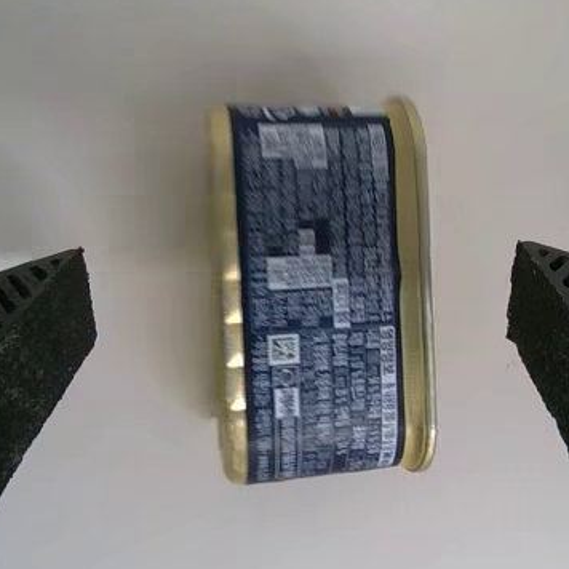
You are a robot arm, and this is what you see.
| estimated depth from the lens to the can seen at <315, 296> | 140 millimeters |
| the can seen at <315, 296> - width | 48 millimeters |
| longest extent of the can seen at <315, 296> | 84 millimeters |
